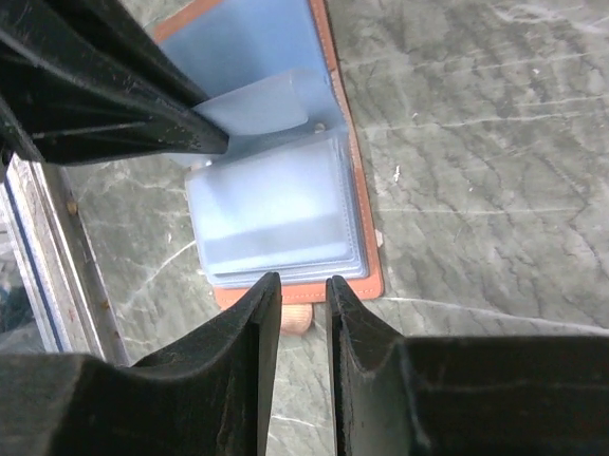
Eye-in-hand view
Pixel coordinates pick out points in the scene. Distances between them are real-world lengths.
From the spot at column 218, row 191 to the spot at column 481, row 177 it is 0.128 meters.
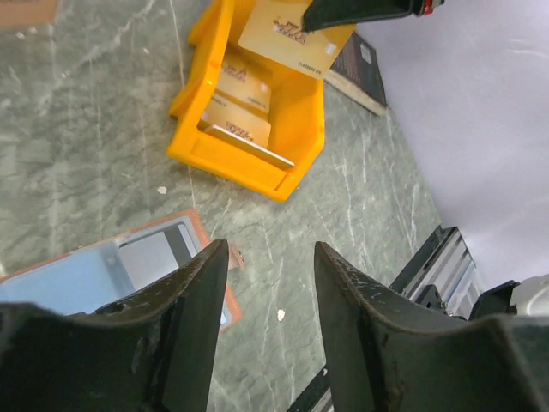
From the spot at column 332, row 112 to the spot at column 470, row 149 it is 0.291 meters.
